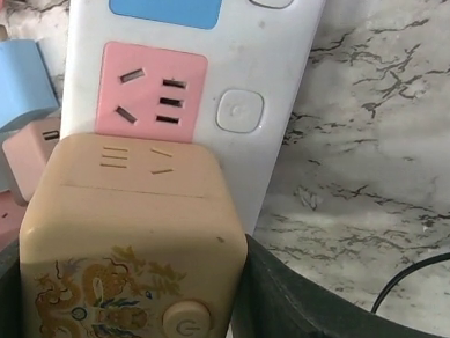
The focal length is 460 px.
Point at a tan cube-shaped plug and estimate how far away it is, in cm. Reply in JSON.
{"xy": [28, 149], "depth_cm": 25.6}
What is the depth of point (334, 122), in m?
0.17
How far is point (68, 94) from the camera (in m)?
0.15
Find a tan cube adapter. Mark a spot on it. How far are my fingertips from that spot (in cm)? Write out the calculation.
Where the fingertips would meet: at (140, 244), depth ≈ 14.9 cm
Tan cube adapter: at (133, 242), depth ≈ 10.7 cm
Forward = object depth − fingertip depth = 10.7 − 14.9 = -4.2 cm
Right of the fingertips ≈ 0.0 cm
Down from the fingertips ≈ -0.6 cm
Total distance = √(forward² + right² + down²) = √((-4.2)² + 0.0² + (-0.6)²) = 4.2 cm
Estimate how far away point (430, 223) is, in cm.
15.5
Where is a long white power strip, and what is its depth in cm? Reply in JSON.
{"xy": [197, 5], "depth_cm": 13.7}
